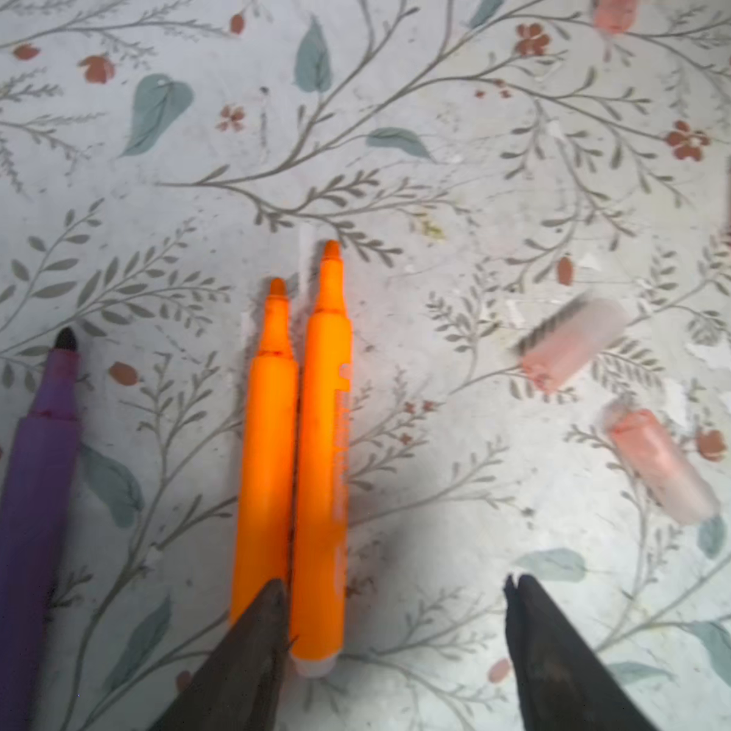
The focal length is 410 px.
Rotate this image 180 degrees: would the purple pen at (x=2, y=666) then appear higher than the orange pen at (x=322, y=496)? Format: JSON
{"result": "yes"}
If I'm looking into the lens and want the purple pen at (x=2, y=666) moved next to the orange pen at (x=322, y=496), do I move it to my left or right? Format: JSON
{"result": "left"}
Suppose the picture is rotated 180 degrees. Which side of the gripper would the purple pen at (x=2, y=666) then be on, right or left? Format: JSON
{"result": "right"}
